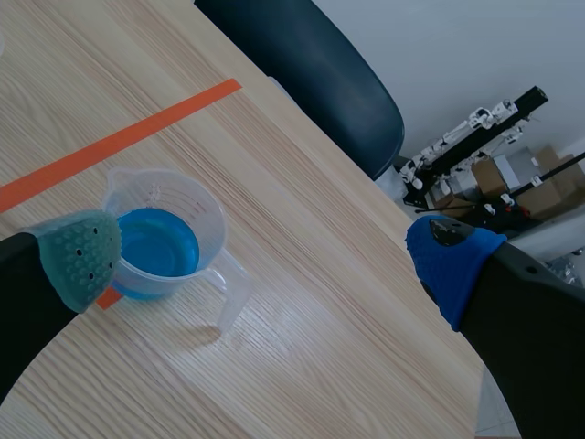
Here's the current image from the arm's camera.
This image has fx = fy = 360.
Q: Point (538, 24) — depth? Round it.
A: 133 centimetres
Q: Tell me how far into the scene point (281, 319) sits, measured from the camera. Round it.
A: 38 centimetres
Q: Which one's nearer, point (347, 331) or point (489, 19)?
A: point (347, 331)
